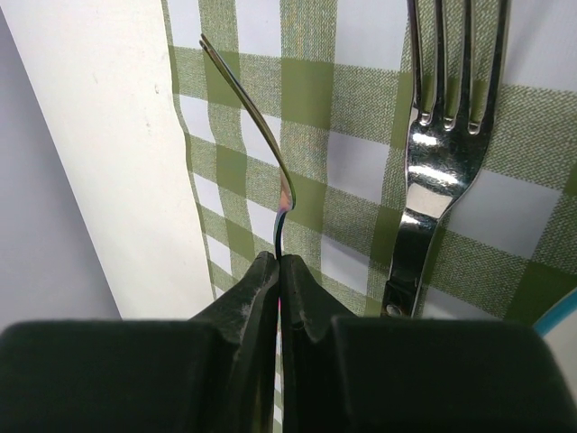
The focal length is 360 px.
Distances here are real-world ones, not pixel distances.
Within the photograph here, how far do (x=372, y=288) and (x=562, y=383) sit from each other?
0.412 ft

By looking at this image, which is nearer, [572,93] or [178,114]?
[572,93]

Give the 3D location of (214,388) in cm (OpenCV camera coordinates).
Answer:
(-0.7, 1.8, 3.6)

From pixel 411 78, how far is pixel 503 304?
0.077 metres

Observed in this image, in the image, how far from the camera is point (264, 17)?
0.134 metres

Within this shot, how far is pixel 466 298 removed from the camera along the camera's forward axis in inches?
4.80

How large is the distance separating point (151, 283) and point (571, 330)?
376 mm

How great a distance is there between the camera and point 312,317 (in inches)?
3.02

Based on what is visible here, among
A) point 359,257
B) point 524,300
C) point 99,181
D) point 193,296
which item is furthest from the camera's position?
point 99,181

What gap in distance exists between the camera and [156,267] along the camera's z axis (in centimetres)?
35.5

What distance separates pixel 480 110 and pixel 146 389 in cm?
10.2

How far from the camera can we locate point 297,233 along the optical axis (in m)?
0.172

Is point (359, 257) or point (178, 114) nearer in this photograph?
point (359, 257)

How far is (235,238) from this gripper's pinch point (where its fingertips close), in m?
0.075

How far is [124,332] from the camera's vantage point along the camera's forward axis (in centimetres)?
3.2

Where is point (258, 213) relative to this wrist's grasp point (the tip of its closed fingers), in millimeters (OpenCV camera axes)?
(-12, -19, 39)

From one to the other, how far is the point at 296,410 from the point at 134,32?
214mm

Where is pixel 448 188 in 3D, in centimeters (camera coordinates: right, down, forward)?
(5.0, -0.8, 10.9)

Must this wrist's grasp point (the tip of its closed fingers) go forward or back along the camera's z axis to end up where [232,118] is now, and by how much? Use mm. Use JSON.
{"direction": "forward", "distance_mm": 23}

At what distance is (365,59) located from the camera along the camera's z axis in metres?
0.113

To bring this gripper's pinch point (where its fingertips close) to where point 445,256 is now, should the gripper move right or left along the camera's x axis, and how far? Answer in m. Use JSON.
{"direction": "right", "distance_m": 0.058}

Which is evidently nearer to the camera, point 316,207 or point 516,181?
point 516,181

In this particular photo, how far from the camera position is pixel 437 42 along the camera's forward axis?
95 mm

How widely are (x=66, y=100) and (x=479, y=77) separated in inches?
14.45

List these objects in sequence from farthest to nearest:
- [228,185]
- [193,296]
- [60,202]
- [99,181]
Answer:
[60,202], [99,181], [193,296], [228,185]

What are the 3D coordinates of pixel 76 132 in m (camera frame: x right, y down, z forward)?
(-0.213, -0.083, 0.356)

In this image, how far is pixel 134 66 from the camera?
0.716ft
